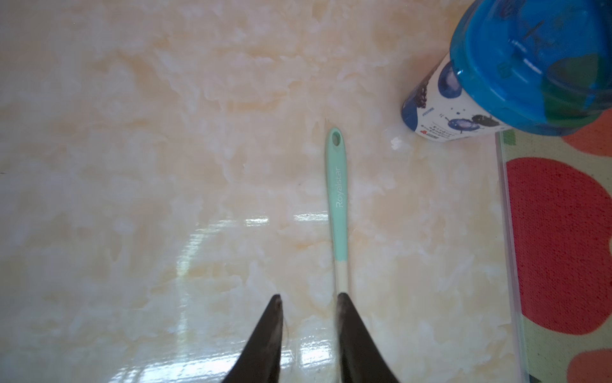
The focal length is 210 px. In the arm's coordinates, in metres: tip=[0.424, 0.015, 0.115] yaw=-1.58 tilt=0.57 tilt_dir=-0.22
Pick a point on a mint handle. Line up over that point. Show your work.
Mint handle: pixel (337, 185)
Going straight down, the gripper lands at: (293, 254)
Offset right in the image ≈ 0.042 m
Offset up in the image ≈ 0.060 m
Image right, in the arm's axes = (cos(yaw), sin(yaw)) = (cos(-1.58), sin(-1.58)) = (-0.009, -1.000)
Image up, in the arm's axes = (-sin(yaw), cos(yaw)) = (1.000, -0.009)
Move = offset right × image right + offset up × image up = 0.042 × (-0.009, -1.000) + 0.060 × (1.000, -0.009) = (0.060, -0.043) m
New position = tip + move = (0.424, 0.015) + (0.060, -0.043) = (0.484, -0.028) m
Length of the move = √(0.060² + (-0.043)²) = 0.074 m
Lined up to begin with (within 0.02 m)? 0.074 ≥ 0.02, so no
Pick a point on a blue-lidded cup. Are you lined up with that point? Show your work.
Blue-lidded cup: pixel (497, 82)
Going straight down, the gripper lands at: (293, 254)
Offset right in the image ≈ 0.112 m
Offset up in the image ≈ 0.109 m
Image right, in the arm's axes = (cos(yaw), sin(yaw)) = (cos(-1.58), sin(-1.58)) = (-0.009, -1.000)
Image up, in the arm's axes = (-sin(yaw), cos(yaw)) = (1.000, -0.009)
Move = offset right × image right + offset up × image up = 0.112 × (-0.009, -1.000) + 0.109 × (1.000, -0.009) = (0.108, -0.113) m
New position = tip + move = (0.424, 0.015) + (0.108, -0.113) = (0.532, -0.098) m
Length of the move = √(0.108² + (-0.113)²) = 0.156 m
Lined up (within 0.02 m)? 0.156 ≥ 0.02, so no
